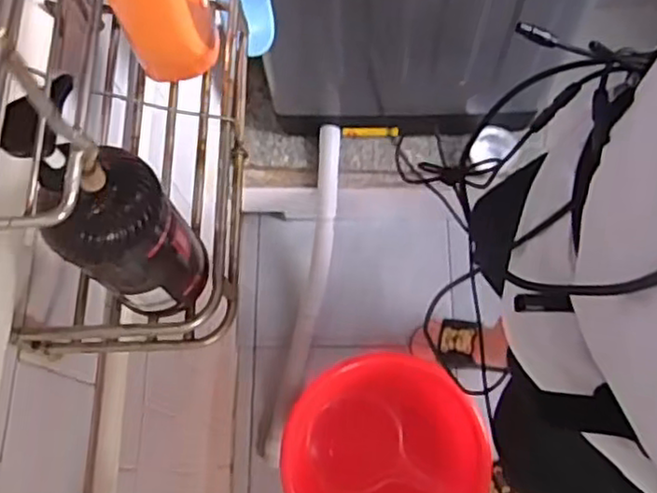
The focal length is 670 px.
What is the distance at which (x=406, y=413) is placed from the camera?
104.0cm

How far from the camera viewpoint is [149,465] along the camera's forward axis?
843 mm

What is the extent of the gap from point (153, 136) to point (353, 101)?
0.672 m

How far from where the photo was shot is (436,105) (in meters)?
1.182

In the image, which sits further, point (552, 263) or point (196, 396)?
point (196, 396)

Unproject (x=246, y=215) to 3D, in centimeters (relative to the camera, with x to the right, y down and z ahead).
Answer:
(-16.8, -6.4, 137.2)

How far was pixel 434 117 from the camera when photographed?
119.6 centimetres

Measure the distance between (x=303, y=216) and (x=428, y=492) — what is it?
2.027 feet

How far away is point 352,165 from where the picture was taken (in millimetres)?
1275

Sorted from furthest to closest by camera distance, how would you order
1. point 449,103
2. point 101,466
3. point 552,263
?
point 449,103
point 101,466
point 552,263

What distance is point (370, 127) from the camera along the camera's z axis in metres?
1.241

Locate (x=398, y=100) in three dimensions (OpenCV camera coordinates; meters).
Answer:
(0.124, -0.257, 1.173)

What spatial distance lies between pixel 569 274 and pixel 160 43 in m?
0.357

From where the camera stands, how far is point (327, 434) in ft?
3.373

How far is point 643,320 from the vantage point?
294 millimetres

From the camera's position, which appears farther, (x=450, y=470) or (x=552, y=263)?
(x=450, y=470)

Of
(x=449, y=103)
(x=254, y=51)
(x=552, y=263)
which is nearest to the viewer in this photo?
(x=552, y=263)

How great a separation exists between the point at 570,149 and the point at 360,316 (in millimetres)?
856

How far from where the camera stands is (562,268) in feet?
1.490

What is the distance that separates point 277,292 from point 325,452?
0.390m

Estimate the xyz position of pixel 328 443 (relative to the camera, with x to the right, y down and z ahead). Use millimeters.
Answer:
(1, 303, 1023)

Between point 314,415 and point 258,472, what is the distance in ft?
0.914

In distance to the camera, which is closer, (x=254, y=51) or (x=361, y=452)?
(x=254, y=51)
